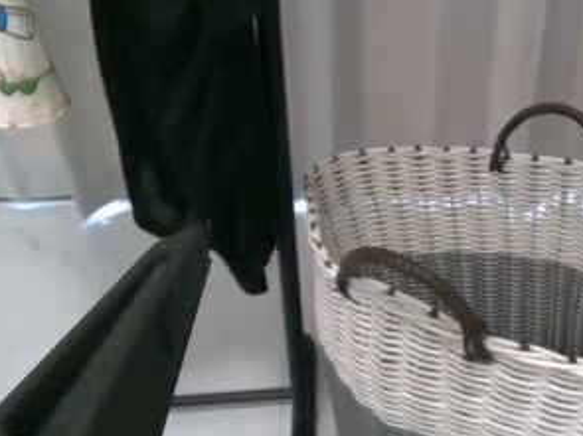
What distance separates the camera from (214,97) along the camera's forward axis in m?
0.606

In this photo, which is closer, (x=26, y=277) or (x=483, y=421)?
(x=483, y=421)

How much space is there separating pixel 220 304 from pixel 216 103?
27.08 inches

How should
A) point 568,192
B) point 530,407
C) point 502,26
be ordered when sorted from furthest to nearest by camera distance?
point 502,26, point 568,192, point 530,407

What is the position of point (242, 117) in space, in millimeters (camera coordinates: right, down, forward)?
(-43, -94, 619)

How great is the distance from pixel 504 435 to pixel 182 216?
390 mm

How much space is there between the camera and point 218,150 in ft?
2.081

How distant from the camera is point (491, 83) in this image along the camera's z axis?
4.668ft

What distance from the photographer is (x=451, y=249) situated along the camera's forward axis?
798mm

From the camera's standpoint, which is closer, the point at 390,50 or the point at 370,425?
the point at 370,425

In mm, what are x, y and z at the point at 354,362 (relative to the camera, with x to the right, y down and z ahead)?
(58, 130, 570)

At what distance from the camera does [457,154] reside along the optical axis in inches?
29.29

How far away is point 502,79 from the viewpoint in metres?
1.402

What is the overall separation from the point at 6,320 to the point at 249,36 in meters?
0.884

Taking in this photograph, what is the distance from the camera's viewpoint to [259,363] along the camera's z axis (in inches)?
42.89

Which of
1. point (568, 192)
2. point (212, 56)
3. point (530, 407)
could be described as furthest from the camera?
point (568, 192)

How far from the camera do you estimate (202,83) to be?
0.602 metres

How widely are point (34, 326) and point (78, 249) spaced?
0.784ft

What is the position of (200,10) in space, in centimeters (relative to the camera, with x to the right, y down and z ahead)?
(-7.4, -17.5, 57.1)

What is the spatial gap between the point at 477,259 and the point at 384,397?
30.0 cm

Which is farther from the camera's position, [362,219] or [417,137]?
[417,137]

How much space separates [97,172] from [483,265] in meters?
1.007

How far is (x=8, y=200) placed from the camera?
5.286ft
